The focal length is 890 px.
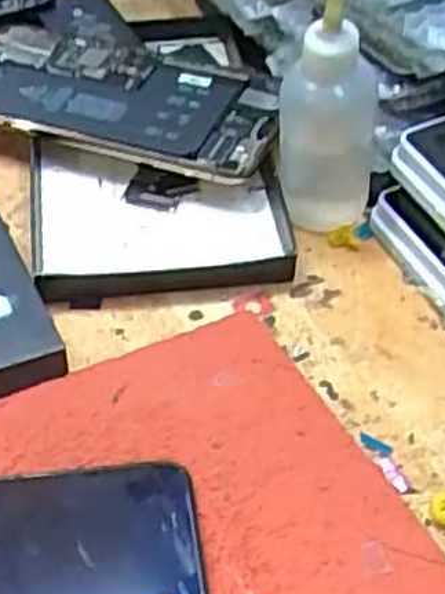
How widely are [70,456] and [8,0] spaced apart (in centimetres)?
27.3

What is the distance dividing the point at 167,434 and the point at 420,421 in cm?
8.6

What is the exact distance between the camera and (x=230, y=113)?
388mm

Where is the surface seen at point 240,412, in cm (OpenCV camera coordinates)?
(0.6, 4.0, 30.4)

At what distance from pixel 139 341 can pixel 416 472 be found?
0.363ft

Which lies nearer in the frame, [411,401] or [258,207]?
[411,401]

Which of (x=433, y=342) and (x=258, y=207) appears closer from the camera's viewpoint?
(x=433, y=342)

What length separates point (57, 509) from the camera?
26.6cm

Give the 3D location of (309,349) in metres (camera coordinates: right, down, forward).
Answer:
(0.032, 0.020, 0.330)

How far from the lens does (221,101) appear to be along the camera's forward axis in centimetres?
39.5

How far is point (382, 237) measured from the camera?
36.5cm

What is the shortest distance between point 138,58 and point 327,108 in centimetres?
12.8

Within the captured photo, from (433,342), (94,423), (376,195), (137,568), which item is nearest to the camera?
(137,568)

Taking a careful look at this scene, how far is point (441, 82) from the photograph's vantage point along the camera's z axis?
13.75 inches

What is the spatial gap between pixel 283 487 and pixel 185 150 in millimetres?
158

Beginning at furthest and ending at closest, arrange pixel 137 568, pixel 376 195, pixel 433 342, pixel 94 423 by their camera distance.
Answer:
pixel 376 195
pixel 433 342
pixel 94 423
pixel 137 568

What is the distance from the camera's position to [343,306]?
0.347m

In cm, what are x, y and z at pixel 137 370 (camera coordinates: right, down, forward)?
(-3.1, 2.6, 31.7)

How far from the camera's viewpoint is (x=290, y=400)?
0.309 metres

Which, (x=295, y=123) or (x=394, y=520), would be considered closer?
(x=394, y=520)

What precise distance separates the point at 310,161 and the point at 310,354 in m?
0.078

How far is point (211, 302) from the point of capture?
0.347m

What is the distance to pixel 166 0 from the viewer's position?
0.490 metres
